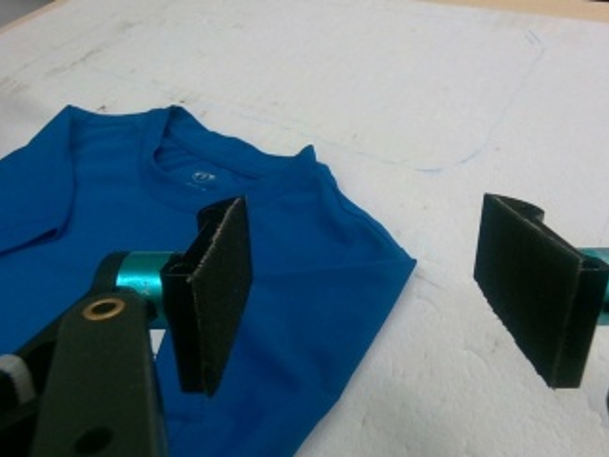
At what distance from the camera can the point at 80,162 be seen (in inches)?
11.97

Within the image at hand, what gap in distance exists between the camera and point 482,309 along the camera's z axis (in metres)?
0.176

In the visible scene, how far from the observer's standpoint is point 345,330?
176 millimetres

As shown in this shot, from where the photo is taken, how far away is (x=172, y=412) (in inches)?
6.74

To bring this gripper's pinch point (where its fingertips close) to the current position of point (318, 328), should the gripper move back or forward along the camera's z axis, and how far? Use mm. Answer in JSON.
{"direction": "forward", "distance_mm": 67}

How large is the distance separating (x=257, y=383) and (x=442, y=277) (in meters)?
0.095

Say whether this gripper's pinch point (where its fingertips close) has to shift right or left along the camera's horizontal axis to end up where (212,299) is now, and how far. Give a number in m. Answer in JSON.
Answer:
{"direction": "left", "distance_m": 0.032}

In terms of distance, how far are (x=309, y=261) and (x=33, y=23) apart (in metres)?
0.556

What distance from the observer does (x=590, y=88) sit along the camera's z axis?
0.827 feet

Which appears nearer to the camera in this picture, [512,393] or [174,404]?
[512,393]

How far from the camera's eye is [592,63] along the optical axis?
268 millimetres

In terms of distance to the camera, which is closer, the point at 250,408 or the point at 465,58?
the point at 250,408

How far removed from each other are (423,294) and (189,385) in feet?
0.433

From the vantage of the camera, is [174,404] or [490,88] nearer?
[174,404]

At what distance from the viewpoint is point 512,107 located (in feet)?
0.838

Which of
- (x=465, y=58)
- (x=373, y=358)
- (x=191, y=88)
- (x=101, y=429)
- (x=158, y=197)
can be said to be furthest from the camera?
(x=191, y=88)

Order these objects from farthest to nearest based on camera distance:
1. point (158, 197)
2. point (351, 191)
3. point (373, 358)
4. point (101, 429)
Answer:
1. point (158, 197)
2. point (351, 191)
3. point (373, 358)
4. point (101, 429)

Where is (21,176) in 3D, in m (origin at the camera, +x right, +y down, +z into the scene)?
(-0.198, -0.037, 0.298)

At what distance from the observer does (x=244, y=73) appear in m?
0.349

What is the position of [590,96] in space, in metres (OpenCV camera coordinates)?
(0.179, -0.083, 0.248)

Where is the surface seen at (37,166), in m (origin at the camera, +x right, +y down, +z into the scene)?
(-0.191, -0.044, 0.303)

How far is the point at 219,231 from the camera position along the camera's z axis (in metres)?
0.089

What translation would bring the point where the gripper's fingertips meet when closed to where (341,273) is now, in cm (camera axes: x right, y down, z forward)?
(0.4, 1.5, 8.2)

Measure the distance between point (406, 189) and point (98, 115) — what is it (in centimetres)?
25.7

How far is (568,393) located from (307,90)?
25.2 centimetres

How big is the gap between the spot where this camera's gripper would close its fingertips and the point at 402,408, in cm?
8.1

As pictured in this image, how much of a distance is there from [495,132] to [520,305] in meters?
0.187
